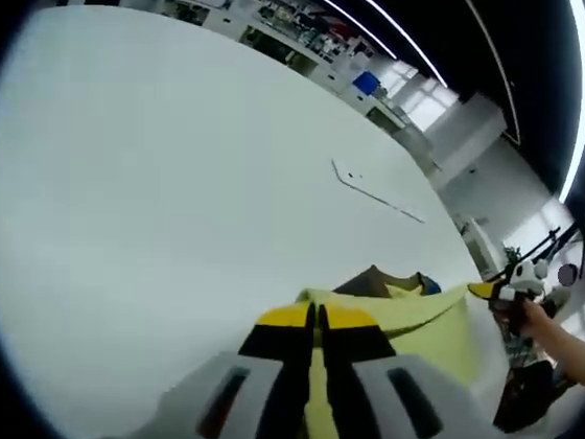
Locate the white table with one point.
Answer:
(148, 174)

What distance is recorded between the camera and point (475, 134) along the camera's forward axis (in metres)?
2.831

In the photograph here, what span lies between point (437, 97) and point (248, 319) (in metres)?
6.506

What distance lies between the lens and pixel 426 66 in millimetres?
4295

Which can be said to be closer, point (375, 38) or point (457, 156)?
point (457, 156)

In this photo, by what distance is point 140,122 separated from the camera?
172mm

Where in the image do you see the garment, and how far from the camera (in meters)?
(429,327), 0.216 meters

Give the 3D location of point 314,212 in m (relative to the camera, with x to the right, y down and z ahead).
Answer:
(0.025, -0.008, 0.246)

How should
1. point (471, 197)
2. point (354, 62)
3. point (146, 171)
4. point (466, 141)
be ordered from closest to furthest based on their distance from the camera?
point (146, 171) → point (354, 62) → point (466, 141) → point (471, 197)

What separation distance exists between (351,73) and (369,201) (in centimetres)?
223.8

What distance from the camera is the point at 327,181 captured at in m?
0.308

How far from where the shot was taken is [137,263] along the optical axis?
0.113m

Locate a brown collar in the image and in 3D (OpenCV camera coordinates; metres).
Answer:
[379, 279], at (0.095, 0.067, 0.224)

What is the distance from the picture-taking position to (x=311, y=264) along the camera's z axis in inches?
7.79

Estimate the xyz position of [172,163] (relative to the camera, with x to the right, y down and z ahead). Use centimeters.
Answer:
(-10.9, -4.8, 17.3)

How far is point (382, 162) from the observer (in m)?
0.555

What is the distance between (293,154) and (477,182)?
529.1 cm

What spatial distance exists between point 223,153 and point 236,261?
0.122 meters

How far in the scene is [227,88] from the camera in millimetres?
316
